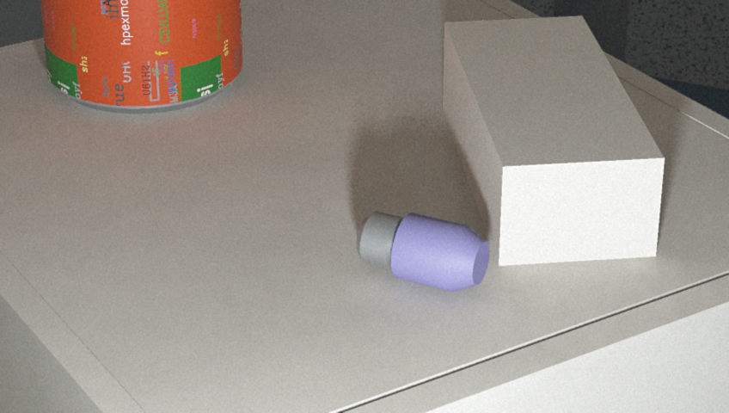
Question: Find the distance between the spot at (145, 328) and the camera. In m, please. Leave out the unit.
Answer: 0.540

Question: How far is the block located at (550, 142) from the spot at (129, 367) (m)? Leave out the unit.
Answer: 0.150

Question: Please tell me the depth of the block located at (550, 142) as seen from the camera. In m, please. Leave out the unit.
Answer: 0.571

Question: the depth at the plug located at (424, 249) (m)? Leave out the unit.
Answer: 0.549

Question: Guess how far the spot at (635, 349) is from the lens. In m, please. Leave out the unit.
Answer: 0.538

Question: Looking at this photo, what's the depth of the spot at (227, 328) (m)? Leave out the unit.
Answer: 0.540

